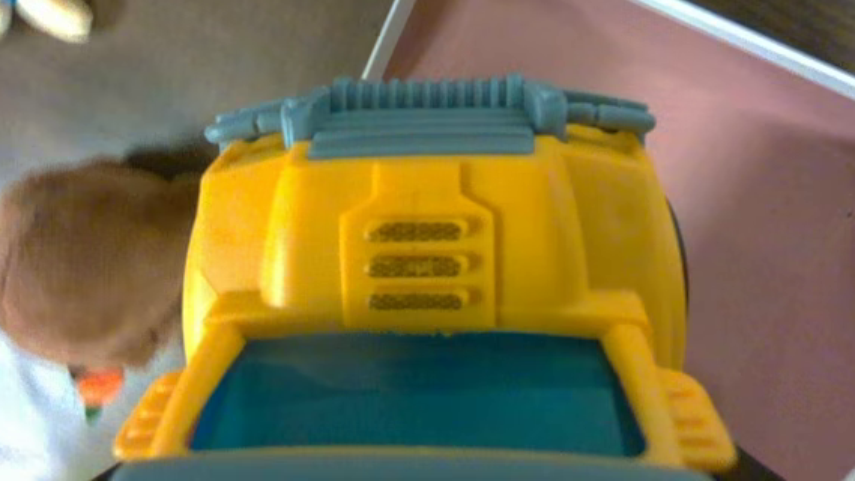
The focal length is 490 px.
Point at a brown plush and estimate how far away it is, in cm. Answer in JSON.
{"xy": [89, 230], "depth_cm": 21.2}
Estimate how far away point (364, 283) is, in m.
0.068
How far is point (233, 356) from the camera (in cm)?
6.8
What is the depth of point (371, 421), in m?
0.062
